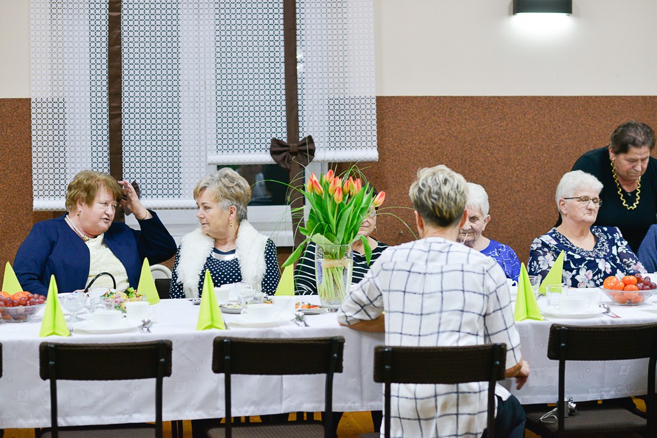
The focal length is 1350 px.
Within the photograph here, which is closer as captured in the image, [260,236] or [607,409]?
[607,409]

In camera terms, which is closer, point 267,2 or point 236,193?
point 236,193

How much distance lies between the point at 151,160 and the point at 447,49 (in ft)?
6.41

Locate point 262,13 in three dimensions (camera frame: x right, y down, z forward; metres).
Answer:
(-0.40, -1.22, 8.06)

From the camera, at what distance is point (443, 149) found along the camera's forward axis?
27.6ft

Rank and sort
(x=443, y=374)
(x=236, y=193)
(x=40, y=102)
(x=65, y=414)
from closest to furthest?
(x=443, y=374) → (x=65, y=414) → (x=236, y=193) → (x=40, y=102)

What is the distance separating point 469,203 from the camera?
6.17 meters

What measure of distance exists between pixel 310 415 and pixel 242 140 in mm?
2643

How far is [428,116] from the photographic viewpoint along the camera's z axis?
837cm

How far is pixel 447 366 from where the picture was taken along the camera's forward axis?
3.48 metres

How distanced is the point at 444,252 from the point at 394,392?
0.44 meters

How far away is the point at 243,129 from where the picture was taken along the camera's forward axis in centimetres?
801

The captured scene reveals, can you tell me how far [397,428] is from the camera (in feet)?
12.4

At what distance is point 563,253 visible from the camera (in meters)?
5.98

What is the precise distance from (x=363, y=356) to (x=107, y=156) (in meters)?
3.85

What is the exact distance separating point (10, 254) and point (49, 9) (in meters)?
1.50

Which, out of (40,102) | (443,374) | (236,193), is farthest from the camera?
(40,102)

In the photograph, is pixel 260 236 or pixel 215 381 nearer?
pixel 215 381

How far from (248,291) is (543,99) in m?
4.05

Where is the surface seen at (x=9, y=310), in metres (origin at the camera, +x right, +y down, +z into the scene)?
(-1.06, 0.30, 4.51)

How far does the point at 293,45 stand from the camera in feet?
26.4

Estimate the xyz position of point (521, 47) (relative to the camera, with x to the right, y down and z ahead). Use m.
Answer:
(1.21, -1.07, 8.47)

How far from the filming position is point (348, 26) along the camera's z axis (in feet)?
26.4
